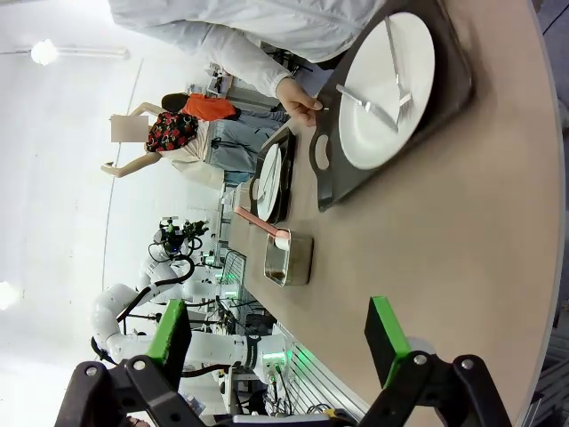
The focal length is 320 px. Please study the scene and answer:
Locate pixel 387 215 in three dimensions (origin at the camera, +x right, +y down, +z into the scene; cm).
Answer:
(14.6, -0.4, 44.9)

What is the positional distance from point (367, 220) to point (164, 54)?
4.981m

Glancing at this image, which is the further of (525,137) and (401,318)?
(401,318)

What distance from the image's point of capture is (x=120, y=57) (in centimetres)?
420.1

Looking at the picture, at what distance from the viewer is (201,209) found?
478.9cm

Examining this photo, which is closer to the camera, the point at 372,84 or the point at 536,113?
the point at 536,113

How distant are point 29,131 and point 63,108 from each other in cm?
67.3

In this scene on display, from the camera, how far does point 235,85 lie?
4659mm

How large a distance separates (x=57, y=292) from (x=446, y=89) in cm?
537.2

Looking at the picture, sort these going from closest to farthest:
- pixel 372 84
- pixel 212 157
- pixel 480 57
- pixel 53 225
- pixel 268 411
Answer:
pixel 480 57 → pixel 372 84 → pixel 268 411 → pixel 212 157 → pixel 53 225

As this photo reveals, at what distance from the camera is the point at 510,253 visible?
0.813 feet

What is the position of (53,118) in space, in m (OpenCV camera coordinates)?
(-3.550, -1.529, 3.874)

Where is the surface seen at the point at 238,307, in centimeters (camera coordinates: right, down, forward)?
(-32.2, 60.8, 214.6)

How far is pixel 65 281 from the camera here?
406.5 cm

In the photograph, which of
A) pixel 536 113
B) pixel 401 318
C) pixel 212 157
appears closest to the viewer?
pixel 536 113

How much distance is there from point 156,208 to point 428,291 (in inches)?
185.83

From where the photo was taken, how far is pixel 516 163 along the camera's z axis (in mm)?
250

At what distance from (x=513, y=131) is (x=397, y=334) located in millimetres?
262

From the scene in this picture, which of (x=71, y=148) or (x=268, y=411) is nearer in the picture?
(x=268, y=411)

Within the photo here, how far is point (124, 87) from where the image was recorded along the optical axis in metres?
4.267

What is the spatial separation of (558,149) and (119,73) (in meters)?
5.386

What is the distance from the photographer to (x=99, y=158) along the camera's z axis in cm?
420.5

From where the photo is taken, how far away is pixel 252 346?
108.8 centimetres
